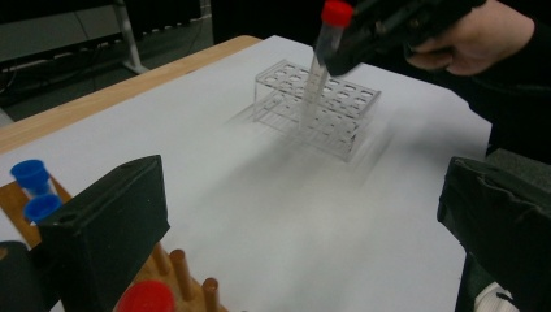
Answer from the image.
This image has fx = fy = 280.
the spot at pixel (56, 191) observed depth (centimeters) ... 20.4
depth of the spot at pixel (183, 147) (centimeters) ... 37.8
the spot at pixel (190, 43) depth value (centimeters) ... 223.8
